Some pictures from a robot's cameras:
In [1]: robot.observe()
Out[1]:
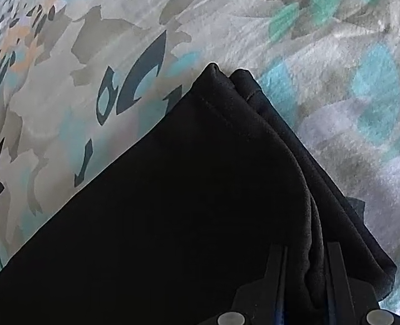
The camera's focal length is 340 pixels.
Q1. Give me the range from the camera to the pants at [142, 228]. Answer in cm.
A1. approx. 17.5 centimeters

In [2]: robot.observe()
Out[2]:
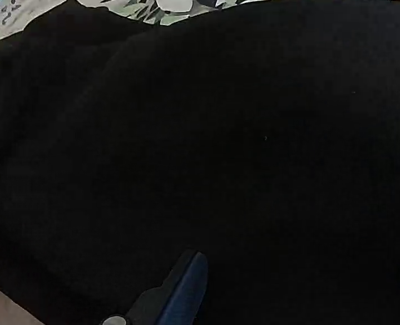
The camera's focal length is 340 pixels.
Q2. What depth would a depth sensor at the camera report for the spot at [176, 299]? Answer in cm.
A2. approx. 9.1 centimeters

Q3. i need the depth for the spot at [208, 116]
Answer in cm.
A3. approx. 14.5 centimeters

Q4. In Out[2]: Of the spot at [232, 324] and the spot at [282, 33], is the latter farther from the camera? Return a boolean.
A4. true

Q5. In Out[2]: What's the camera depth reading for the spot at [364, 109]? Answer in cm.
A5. approx. 11.4 centimeters

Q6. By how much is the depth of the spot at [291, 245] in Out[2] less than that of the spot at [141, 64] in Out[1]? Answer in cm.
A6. 11.0 centimeters

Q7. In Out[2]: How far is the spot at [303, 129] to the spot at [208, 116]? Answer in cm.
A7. approx. 4.2 centimeters

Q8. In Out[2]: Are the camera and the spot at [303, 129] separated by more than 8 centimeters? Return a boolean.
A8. true

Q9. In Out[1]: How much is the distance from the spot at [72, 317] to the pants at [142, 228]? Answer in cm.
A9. approx. 7.5 centimeters

